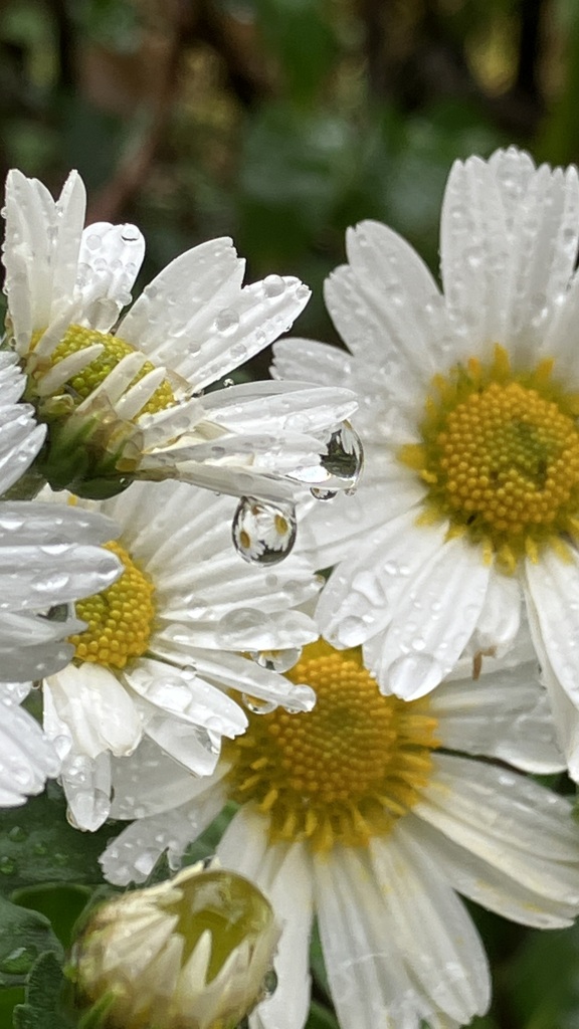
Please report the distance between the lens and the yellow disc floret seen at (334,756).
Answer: 14.8 cm
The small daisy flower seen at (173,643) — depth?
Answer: 13.2 cm
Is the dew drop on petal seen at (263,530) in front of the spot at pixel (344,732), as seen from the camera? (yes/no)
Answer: Yes
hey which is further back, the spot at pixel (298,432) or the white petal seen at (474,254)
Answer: The white petal seen at (474,254)
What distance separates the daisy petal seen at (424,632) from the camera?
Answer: 14.0 cm
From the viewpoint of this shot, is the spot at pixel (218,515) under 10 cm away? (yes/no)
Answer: No
